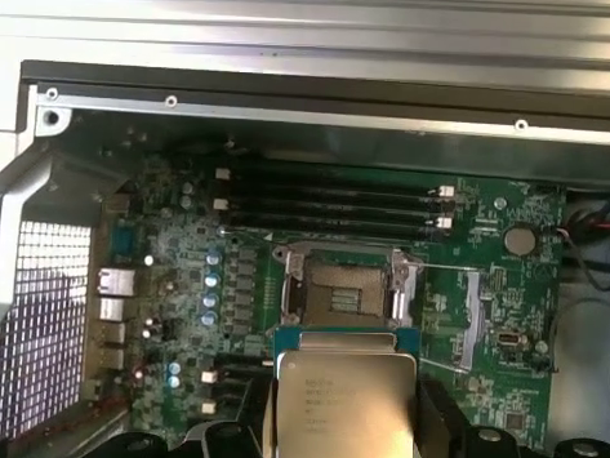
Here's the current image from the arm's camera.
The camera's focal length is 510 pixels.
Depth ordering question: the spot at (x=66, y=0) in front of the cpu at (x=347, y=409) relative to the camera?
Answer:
Nope
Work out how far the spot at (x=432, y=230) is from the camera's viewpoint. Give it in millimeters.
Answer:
345 mm
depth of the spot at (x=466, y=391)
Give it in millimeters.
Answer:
343 mm
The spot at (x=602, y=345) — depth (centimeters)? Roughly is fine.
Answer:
35 cm
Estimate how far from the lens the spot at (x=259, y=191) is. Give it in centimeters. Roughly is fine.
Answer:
35 cm
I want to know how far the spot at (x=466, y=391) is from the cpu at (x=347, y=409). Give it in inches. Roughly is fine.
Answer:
9 in
